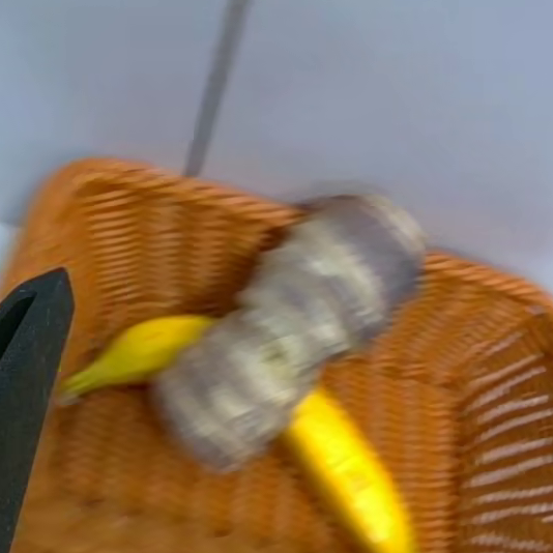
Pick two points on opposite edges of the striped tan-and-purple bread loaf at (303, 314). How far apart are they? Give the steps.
Real span ≈ 15.3 cm
Endpoints: (188, 449), (397, 205)
Span in pixels = sqrt((397 - 188)^2 + (449 - 205)^2) = 321 px
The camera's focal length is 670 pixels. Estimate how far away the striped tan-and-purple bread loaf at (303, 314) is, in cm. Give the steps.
Distance from the camera = focal length * real span / span in pixels = 670 * 15.3 / 321 = 31.9 cm
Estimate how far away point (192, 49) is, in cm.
27.6
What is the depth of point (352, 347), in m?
0.319
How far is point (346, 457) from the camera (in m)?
0.338
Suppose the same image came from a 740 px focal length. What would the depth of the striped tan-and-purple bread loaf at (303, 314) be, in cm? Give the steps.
Distance from the camera = focal length * real span / span in pixels = 740 * 15.3 / 321 = 35.3 cm
